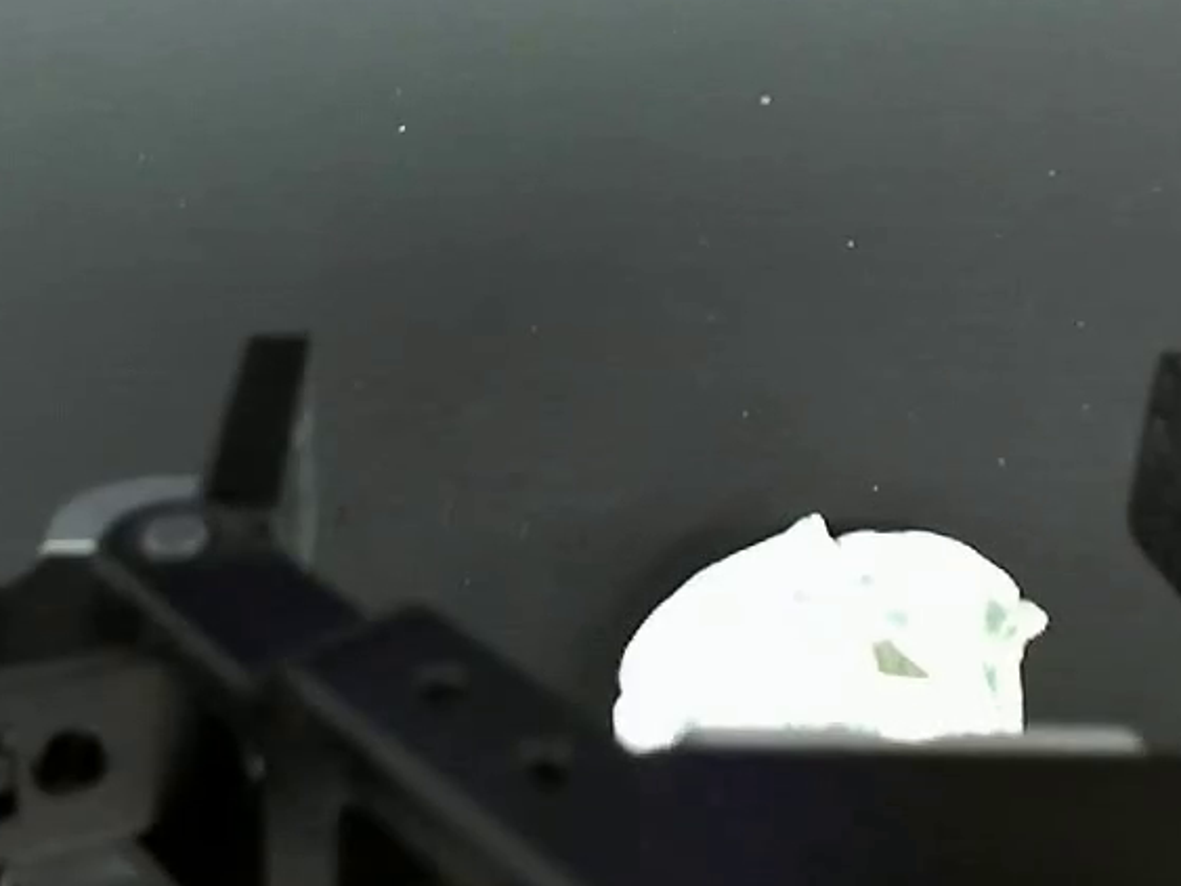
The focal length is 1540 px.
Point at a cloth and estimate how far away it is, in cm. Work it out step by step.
Position in the image: (825, 643)
Edge pixels: (631, 636), (1048, 622)
Apparent size = sqrt((1048 - 631)^2 + (636 - 622)^2) = 417 px
Physical size ≈ 14.3 cm
Distance from the camera = focal length * physical size / apparent size = 1540 * 14.3 / 417 = 52.8 cm
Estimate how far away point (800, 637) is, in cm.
48.7
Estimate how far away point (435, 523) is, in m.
0.56
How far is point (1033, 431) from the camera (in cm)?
54.7
